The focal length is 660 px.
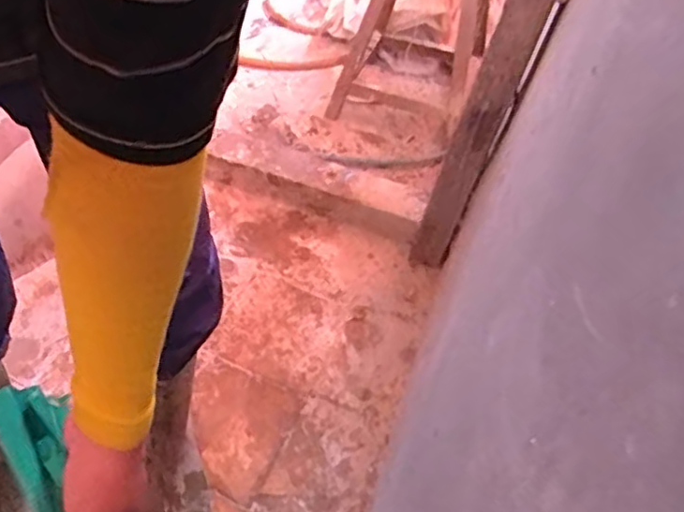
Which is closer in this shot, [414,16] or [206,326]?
[206,326]

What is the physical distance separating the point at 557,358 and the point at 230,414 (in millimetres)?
756

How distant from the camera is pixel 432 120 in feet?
5.337

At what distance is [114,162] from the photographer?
335 mm

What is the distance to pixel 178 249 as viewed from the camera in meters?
0.370

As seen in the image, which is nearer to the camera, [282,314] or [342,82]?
[282,314]

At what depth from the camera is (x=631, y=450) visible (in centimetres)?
22.2

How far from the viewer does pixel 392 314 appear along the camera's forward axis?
1193 mm

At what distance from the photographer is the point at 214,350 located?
108.2cm

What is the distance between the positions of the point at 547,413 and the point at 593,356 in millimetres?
46

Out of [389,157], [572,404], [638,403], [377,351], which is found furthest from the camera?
[389,157]

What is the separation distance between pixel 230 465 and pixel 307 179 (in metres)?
0.583

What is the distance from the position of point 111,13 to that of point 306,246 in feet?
3.164

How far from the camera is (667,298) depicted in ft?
0.785

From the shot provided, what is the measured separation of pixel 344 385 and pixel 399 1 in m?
1.075

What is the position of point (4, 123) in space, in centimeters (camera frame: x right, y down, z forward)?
(-56.1, -22.3, 103.5)

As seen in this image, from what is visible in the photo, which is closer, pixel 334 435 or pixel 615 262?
pixel 615 262

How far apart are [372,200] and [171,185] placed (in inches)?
38.25

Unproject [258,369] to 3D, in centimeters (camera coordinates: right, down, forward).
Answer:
(-14.0, 18.7, 107.8)

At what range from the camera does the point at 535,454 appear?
314mm

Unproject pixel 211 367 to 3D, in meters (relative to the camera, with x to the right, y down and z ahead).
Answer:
(-0.215, 0.183, 1.058)

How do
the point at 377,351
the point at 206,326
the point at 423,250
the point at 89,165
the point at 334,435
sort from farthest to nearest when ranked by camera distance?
the point at 423,250
the point at 377,351
the point at 334,435
the point at 206,326
the point at 89,165

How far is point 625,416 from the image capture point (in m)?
0.235
